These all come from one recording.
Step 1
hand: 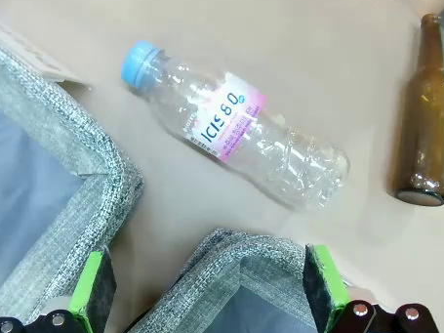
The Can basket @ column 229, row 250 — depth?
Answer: 17.9 centimeters
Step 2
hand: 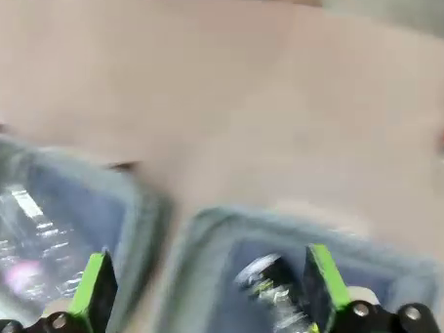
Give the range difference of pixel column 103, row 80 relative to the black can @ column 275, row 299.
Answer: 18.9 centimeters
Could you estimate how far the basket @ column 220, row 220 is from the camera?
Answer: 40.5 centimeters
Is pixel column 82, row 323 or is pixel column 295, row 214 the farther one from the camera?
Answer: Pixel column 295, row 214
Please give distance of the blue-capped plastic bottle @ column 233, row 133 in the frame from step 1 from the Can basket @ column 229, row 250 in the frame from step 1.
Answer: 9.4 centimeters
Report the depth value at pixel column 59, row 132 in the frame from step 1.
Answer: 20.9 centimeters
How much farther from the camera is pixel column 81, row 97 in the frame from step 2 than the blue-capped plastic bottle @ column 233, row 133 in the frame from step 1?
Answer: 30.9 centimeters
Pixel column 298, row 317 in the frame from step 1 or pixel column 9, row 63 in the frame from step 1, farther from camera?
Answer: Pixel column 298, row 317 in the frame from step 1
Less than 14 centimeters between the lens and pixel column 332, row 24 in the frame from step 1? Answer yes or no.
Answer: No
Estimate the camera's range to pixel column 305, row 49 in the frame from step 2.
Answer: 47.0 centimeters
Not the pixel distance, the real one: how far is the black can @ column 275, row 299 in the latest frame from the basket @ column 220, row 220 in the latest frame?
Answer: 11.1 centimeters
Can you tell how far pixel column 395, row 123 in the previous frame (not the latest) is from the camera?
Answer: 30.7 centimeters
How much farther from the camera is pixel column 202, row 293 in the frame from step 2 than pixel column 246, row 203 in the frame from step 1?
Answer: 14.6 centimeters
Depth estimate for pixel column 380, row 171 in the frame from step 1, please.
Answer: 29.6 centimeters
